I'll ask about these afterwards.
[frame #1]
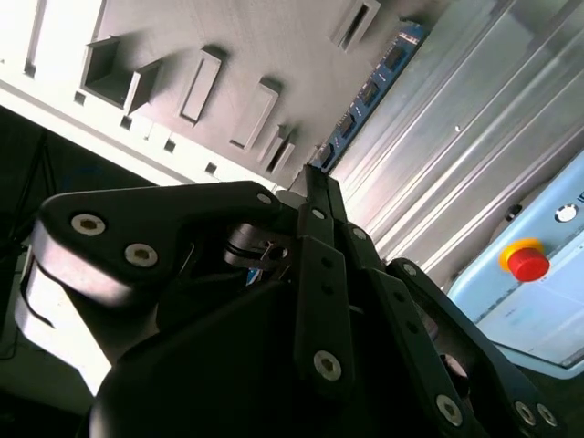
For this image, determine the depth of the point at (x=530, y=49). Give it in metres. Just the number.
0.263
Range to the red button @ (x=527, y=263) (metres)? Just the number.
0.293
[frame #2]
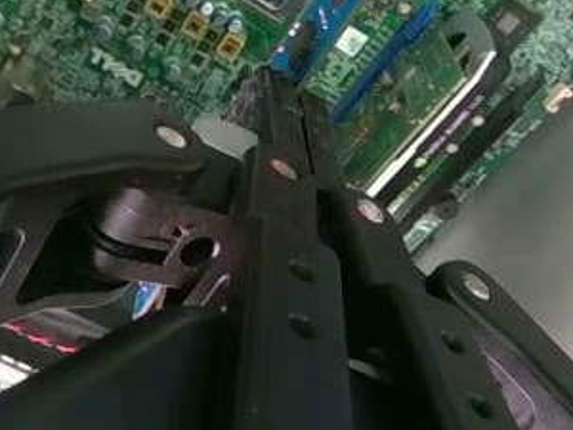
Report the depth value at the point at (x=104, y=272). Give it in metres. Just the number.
0.110
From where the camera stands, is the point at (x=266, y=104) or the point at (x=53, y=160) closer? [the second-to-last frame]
point at (x=266, y=104)
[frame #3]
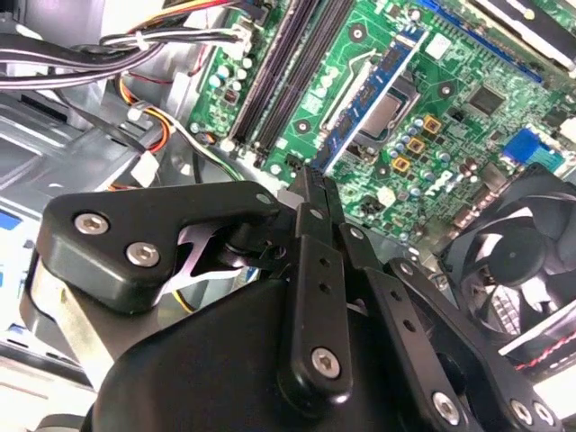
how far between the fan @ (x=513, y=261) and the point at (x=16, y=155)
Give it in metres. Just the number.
0.281
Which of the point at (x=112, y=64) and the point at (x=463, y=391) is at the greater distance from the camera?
point at (x=112, y=64)
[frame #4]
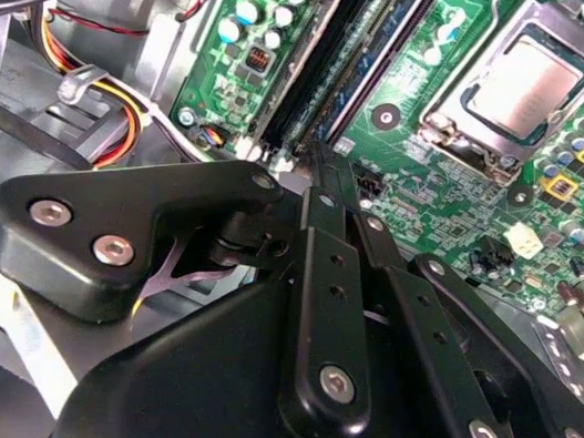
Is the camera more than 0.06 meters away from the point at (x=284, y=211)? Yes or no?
Yes
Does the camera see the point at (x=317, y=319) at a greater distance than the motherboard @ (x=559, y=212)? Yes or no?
No
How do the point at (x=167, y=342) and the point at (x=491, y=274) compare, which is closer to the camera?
point at (x=167, y=342)
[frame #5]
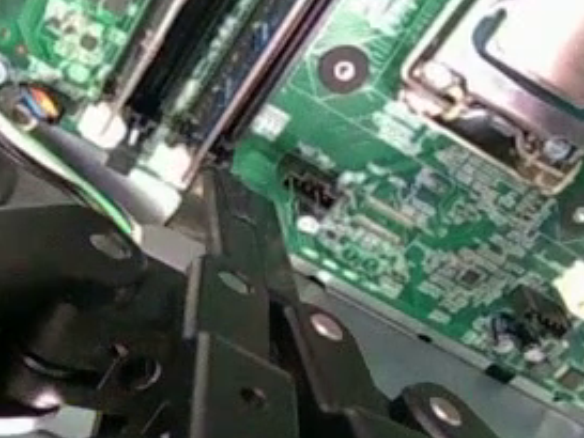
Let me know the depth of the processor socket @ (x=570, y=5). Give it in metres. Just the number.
0.203
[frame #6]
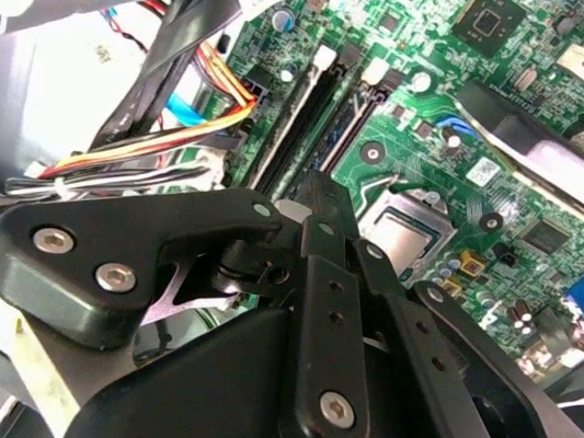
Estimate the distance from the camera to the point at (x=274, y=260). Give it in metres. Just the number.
0.113
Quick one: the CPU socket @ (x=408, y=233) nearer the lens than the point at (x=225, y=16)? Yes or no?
No
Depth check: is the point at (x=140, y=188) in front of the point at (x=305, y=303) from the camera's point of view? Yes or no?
No
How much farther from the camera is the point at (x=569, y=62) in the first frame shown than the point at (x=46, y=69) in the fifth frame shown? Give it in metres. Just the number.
0.059
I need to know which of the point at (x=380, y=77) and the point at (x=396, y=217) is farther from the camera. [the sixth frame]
point at (x=396, y=217)
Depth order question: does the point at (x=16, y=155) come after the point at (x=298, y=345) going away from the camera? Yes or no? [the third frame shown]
Yes
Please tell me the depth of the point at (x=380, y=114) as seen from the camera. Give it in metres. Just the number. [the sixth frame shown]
0.202
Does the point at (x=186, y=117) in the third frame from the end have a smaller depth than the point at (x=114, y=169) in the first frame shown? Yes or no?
Yes
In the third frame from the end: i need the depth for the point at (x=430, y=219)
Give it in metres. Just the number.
0.213
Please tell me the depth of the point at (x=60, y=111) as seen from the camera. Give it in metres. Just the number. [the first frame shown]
0.304
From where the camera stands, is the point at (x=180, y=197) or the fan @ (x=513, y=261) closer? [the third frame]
point at (x=180, y=197)
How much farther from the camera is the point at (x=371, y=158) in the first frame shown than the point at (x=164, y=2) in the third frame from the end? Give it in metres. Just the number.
0.135
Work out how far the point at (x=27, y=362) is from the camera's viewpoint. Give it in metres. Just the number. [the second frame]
0.238
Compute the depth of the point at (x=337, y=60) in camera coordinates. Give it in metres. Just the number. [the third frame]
0.248
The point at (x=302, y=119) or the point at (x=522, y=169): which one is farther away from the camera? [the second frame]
point at (x=522, y=169)
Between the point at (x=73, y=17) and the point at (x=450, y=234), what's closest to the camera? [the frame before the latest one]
point at (x=73, y=17)
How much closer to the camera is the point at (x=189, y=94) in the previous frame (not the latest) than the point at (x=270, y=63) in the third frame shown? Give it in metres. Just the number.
0.037
